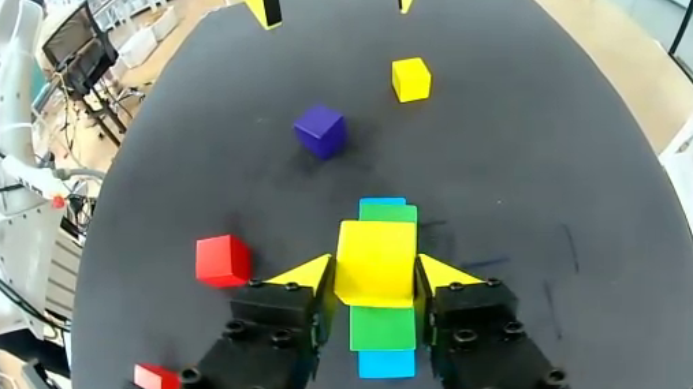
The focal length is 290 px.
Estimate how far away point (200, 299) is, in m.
0.169
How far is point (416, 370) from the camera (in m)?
0.144
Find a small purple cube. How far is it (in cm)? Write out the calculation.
Location: (319, 128)
Opposite edges: (306, 113), (340, 148)
Size in pixels = √((340 - 306)² + (148 - 113)²) = 49 px
Real size ≈ 4.2 cm
Depth = focal length · real size / size in pixels = 290 · 4.2 / 49 = 24.9 cm
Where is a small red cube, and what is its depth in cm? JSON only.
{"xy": [222, 255], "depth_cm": 16.4}
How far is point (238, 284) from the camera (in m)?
0.175
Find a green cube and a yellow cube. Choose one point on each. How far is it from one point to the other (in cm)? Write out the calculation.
Green cube: pixel (371, 212), depth ≈ 15.1 cm
Yellow cube: pixel (410, 75), depth ≈ 26.6 cm
Offset in the image plane ≈ 11.0 cm
Depth offset = 26.6 - 15.1 = 11.5 cm
Straight-line distance = √(offset in the image plane² + depth offset²) = √(11.0² + 11.5²) = 15.9 cm
